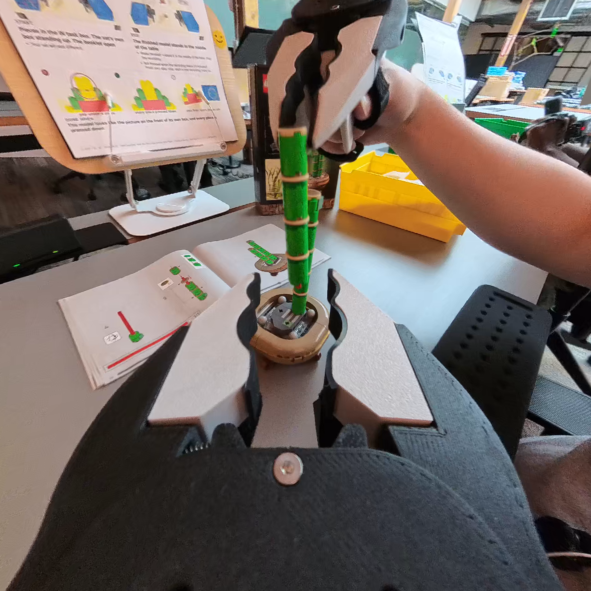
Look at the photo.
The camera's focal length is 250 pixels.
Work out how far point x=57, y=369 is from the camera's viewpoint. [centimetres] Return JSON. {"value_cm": 27.2}
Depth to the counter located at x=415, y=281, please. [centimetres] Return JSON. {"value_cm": 42.7}
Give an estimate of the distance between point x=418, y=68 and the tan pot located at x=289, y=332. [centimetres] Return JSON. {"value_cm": 144.0}
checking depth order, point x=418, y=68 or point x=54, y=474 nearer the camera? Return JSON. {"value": "point x=54, y=474"}
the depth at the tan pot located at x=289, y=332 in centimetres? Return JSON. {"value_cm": 26.7}
